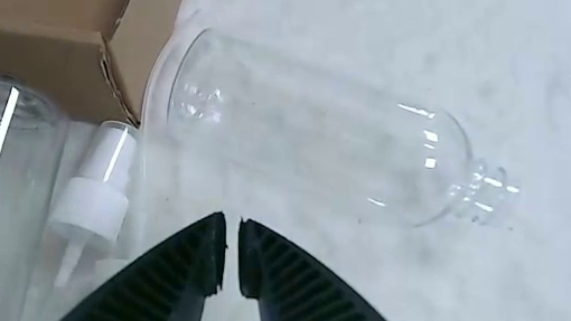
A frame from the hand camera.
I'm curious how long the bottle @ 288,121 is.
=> roughly 13.2 cm
